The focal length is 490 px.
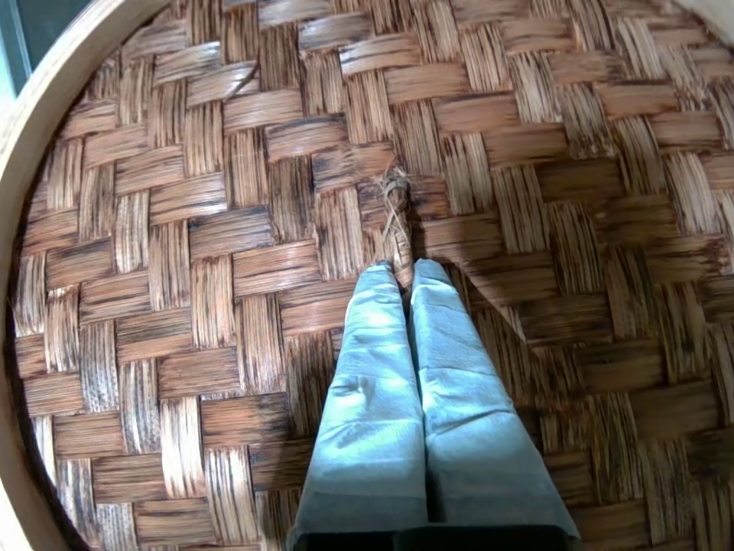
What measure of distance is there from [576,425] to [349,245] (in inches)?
3.56

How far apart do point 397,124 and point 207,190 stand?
2.83 inches

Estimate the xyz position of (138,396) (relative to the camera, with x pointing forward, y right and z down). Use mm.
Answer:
(167, -78, 41)

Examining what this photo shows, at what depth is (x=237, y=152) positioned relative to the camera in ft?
0.582

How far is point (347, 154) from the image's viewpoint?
0.575 feet

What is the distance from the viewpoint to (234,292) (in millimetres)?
169

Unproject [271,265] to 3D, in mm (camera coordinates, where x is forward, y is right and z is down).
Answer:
(170, -33, -4)

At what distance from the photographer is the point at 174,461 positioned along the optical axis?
0.160 m

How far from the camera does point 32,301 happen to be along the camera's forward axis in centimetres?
17.0

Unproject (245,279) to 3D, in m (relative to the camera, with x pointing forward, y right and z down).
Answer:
(0.170, -0.042, 0.001)

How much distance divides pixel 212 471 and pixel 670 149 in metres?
0.184

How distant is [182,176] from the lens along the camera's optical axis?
17.6 centimetres

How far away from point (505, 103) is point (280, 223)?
88mm

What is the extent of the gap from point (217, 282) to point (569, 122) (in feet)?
0.434

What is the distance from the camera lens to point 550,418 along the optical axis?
149mm

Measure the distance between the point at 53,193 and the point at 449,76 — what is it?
0.477 feet

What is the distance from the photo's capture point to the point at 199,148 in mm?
177

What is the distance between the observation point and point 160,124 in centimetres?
17.5
